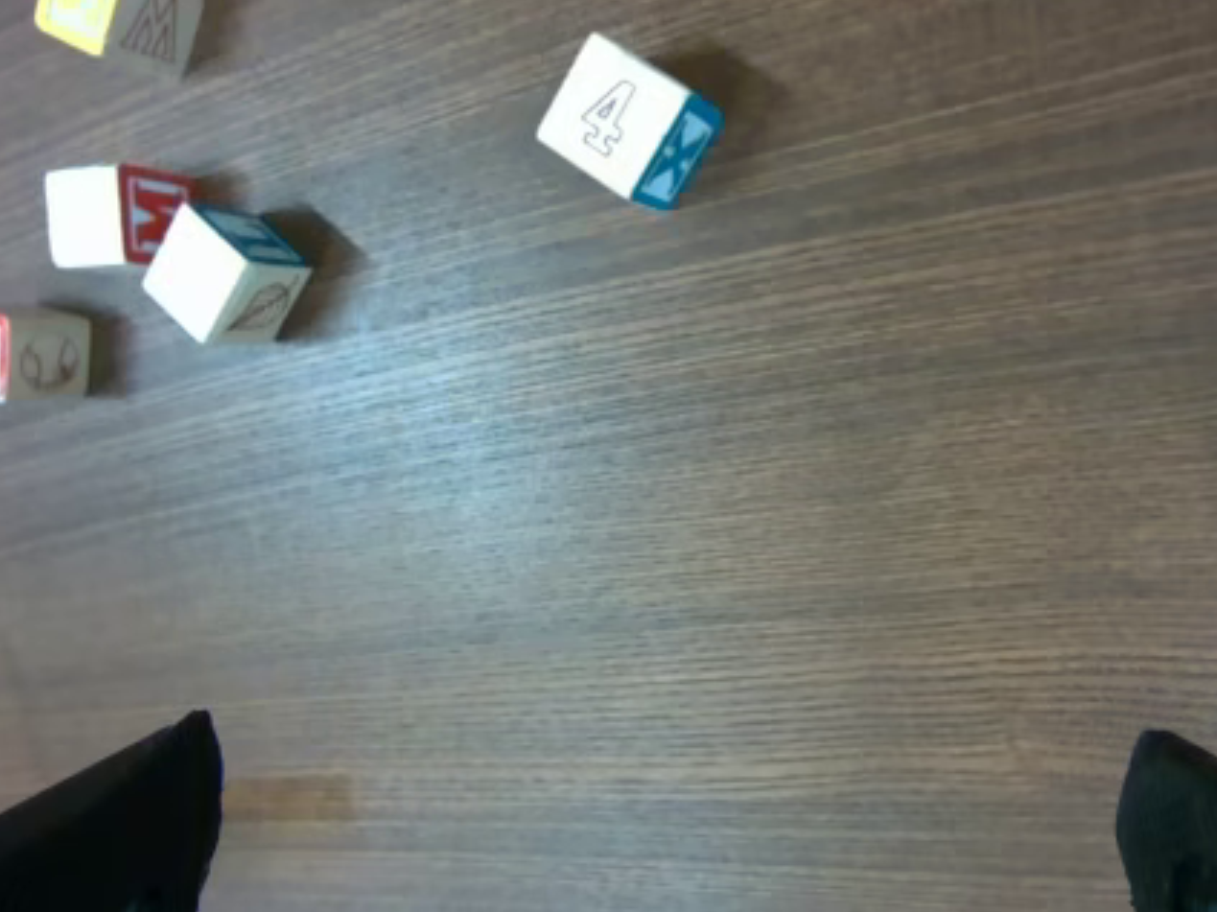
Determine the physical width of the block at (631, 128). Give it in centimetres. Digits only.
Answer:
4.0
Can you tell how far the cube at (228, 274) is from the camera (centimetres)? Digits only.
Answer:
26.9
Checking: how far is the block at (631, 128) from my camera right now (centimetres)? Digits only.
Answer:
22.7
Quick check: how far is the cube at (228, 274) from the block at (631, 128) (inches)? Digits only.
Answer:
5.1
